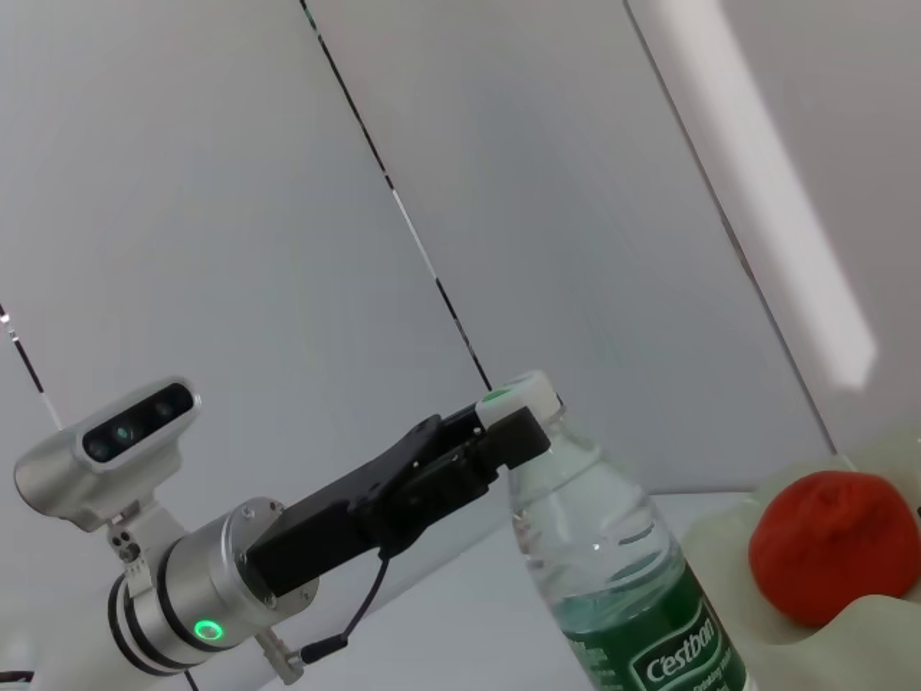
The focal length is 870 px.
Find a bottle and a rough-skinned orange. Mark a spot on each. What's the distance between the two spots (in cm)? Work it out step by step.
Bottle: at (612, 577), depth ≈ 34.1 cm
Rough-skinned orange: at (833, 544), depth ≈ 44.1 cm
Gap across the image ≈ 12.7 cm
Depth gap = 44.1 - 34.1 = 10.0 cm
Total distance = √(gap across the image² + depth gap²) = √(12.7² + 10.0²) = 16.2 cm
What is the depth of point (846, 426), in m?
0.621
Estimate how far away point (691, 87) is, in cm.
62.1
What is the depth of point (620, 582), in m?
0.340
